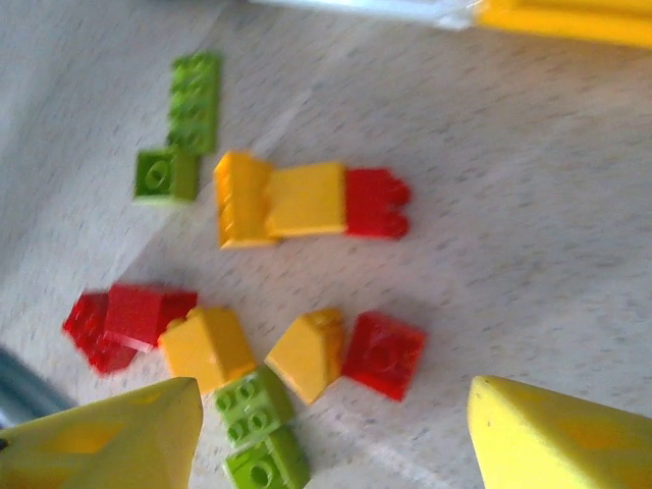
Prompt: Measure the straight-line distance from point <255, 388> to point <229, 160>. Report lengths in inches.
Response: Approximately 4.6 inches.

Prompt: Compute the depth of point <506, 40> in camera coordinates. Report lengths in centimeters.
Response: I'd say 19.1 centimeters.

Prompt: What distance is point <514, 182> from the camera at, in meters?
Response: 0.186 meters.

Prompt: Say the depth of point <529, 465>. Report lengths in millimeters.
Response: Close to 67 millimeters.

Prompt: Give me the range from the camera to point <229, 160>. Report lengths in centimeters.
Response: About 20.2 centimeters.

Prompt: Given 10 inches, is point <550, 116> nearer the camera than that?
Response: yes

